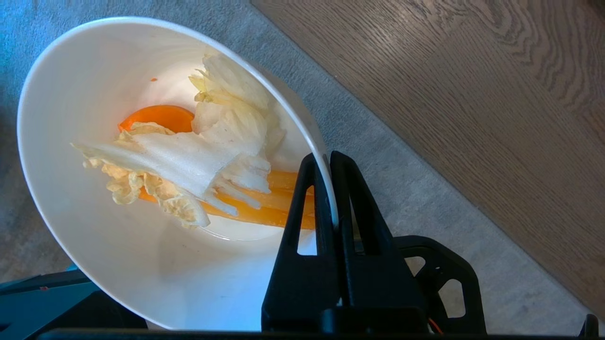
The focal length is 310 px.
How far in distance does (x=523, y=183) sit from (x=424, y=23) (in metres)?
0.44

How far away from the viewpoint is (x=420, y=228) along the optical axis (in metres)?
0.78

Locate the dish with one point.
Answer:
(142,264)

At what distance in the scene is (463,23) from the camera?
0.62m

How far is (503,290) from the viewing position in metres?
0.80

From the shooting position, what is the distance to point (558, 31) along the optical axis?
1.973ft

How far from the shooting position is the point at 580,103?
637 millimetres

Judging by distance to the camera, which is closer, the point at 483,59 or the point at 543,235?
the point at 483,59

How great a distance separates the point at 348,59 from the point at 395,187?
1.080ft

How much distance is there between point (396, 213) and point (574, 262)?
1.503ft

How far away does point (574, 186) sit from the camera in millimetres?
694

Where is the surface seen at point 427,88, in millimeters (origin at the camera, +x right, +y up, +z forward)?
(275, 184, 673)

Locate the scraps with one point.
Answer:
(198, 160)

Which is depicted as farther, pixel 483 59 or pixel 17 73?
pixel 17 73

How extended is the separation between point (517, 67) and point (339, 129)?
0.40 metres

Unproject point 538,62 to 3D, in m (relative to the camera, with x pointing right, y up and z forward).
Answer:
(0.488, 0.227, 0.624)

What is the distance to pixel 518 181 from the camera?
2.327 feet

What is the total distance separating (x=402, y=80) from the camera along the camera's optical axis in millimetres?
674
